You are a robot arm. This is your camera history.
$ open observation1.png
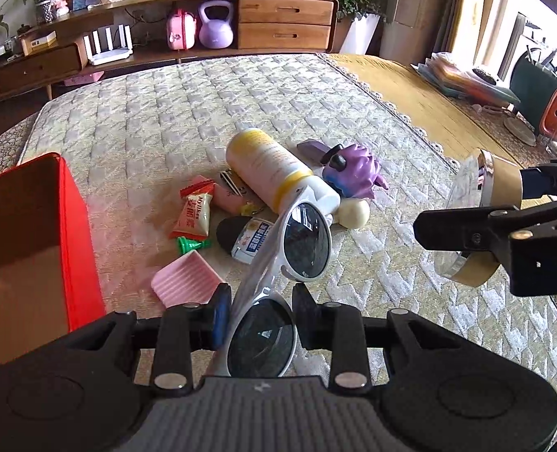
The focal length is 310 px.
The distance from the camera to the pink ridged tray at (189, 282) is 20.7 cm.
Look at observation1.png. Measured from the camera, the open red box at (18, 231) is 21.2 cm away.
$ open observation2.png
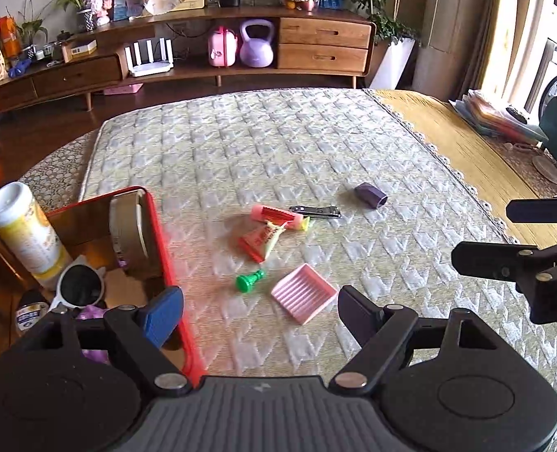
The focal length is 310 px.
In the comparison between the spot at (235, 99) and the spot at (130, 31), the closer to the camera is the spot at (235, 99).
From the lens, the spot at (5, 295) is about 20.7 cm away.
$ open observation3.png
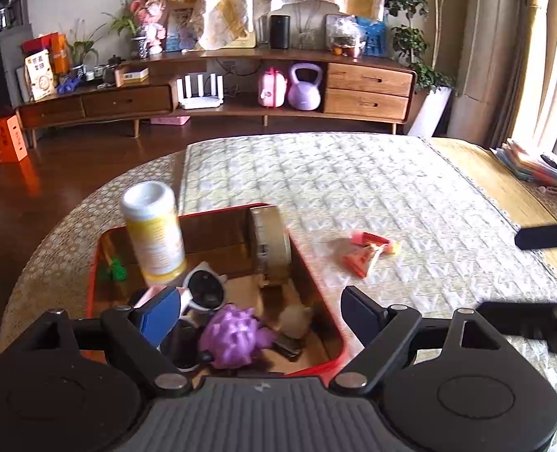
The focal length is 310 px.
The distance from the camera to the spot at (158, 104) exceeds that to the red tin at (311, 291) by 126.6 cm.
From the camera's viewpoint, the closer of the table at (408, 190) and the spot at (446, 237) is the spot at (446, 237).
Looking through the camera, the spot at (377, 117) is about 162.0 cm away.
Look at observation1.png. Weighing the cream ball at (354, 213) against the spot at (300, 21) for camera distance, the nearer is the cream ball at (354, 213).
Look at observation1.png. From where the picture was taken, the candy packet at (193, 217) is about 23.1 cm away.
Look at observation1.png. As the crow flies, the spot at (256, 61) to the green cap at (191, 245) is 40.4 cm.
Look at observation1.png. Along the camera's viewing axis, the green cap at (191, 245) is 21.9 cm out.
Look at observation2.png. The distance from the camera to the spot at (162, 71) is 144.1 cm.
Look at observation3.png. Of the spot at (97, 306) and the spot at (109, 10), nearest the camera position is the spot at (97, 306).
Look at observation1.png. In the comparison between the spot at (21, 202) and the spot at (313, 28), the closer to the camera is the spot at (21, 202).
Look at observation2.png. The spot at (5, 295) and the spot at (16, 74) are 186.3 cm apart.
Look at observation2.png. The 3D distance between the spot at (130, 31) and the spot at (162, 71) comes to 31.3 cm.
